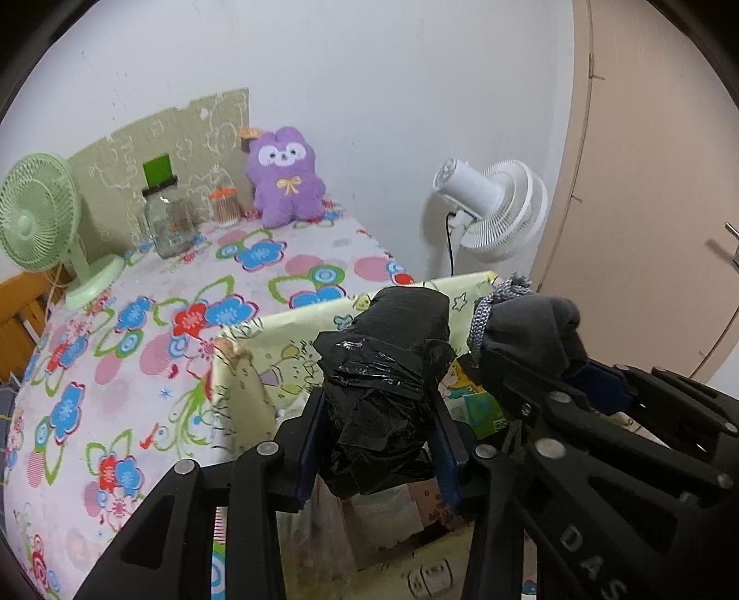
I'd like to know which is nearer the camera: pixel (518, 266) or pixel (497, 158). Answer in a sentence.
Between pixel (518, 266) and pixel (497, 158), the one closer to the camera is pixel (497, 158).
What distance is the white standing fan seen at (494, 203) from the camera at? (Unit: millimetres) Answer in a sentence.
The white standing fan seen at (494, 203) sits 581 mm from the camera.
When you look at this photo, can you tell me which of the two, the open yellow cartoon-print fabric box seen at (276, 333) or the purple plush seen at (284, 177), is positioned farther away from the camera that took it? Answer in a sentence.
Of the open yellow cartoon-print fabric box seen at (276, 333) and the purple plush seen at (284, 177), the one sitting further away is the purple plush.
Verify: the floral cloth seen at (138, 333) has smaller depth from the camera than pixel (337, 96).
Yes.
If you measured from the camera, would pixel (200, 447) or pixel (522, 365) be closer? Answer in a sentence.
Out of pixel (200, 447) and pixel (522, 365), closest to the camera is pixel (522, 365).
